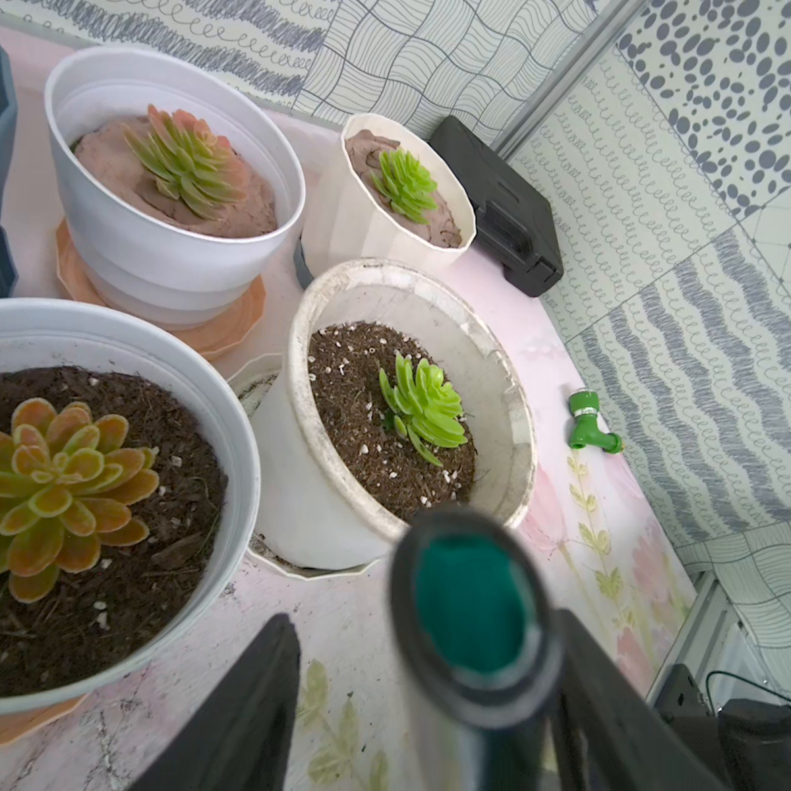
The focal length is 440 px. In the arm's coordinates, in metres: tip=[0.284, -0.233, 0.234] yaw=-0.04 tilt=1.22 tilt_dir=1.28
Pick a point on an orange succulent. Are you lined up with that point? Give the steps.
Orange succulent: pixel (35, 472)
Where the gripper would land if lowered vertically: (189, 711)
Offset right in the image ≈ -0.089 m
Offset up in the image ≈ 0.048 m
Image right, in the arm's axes = (cos(yaw), sin(yaw)) = (cos(-0.04), sin(-0.04)) = (0.999, -0.040)
Image up, in the arm's axes = (-sin(yaw), cos(yaw)) = (0.040, 0.999)
Move = offset right × image right + offset up × image up = -0.089 × (0.999, -0.040) + 0.048 × (0.040, 0.999) = (-0.087, 0.052) m
Goal = tip + move = (0.284, -0.233) + (-0.087, 0.052) = (0.197, -0.181) m
Length of the move = √((-0.087)² + 0.052²) = 0.101 m
Lined up (within 0.02 m)? 0.101 ≥ 0.02, so no
